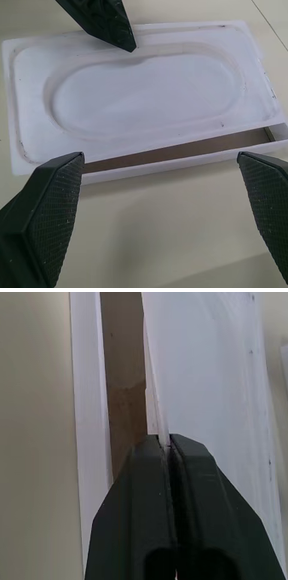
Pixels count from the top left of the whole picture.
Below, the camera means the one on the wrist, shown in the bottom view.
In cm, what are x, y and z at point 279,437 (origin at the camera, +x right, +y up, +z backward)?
(9.4, -0.1, -23.7)

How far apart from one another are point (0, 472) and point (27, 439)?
15mm

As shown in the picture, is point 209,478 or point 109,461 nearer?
point 209,478

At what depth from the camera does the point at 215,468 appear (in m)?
0.07

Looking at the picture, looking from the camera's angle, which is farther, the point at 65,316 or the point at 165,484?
the point at 65,316

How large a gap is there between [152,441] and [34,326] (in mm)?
73

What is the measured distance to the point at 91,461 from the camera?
0.12 m

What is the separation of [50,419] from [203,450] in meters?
0.07

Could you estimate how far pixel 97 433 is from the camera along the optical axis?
0.404 feet

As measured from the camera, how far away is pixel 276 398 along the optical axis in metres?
0.24

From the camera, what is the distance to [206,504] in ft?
0.21

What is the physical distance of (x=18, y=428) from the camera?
0.12 meters

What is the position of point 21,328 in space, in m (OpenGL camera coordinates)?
(-0.047, 0.041, -0.124)

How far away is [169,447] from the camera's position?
87mm

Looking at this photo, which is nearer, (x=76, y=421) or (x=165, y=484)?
(x=165, y=484)

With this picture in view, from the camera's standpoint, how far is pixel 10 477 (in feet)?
0.37

